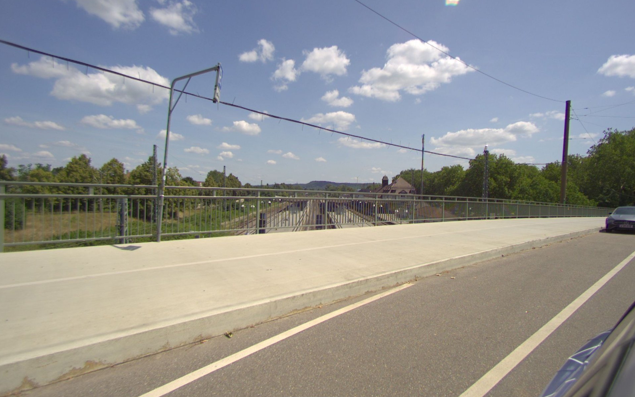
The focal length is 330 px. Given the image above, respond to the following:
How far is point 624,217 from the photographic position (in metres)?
17.5

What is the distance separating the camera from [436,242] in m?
8.93

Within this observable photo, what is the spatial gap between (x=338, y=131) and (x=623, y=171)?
251 ft

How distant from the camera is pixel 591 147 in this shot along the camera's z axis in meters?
79.2

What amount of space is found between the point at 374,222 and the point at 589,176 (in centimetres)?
8008

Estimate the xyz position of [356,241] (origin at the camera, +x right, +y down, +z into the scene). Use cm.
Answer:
(102, 107, 857)

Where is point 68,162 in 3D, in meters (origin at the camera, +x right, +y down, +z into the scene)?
(-51.19, -7.14, 67.19)

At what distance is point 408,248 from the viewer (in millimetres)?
7802

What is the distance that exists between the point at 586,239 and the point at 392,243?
10113mm

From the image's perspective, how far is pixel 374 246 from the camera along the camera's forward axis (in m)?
7.87

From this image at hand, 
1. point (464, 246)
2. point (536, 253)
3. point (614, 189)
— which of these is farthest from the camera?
point (614, 189)

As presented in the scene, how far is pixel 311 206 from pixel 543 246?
7.60 meters

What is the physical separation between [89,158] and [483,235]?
8007cm

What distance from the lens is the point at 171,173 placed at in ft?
249

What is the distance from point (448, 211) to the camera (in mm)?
16209

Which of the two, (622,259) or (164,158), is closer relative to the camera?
(164,158)

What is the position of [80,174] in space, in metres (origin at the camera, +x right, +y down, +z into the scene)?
(-48.34, -4.68, 66.84)

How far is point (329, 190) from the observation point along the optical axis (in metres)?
10.8

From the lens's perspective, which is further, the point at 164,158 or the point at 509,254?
the point at 509,254

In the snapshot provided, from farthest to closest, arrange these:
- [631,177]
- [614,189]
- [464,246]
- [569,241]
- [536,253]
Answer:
[614,189]
[631,177]
[569,241]
[536,253]
[464,246]

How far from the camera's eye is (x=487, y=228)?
13171 millimetres

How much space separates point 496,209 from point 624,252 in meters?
10.5

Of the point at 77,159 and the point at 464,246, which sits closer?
the point at 464,246
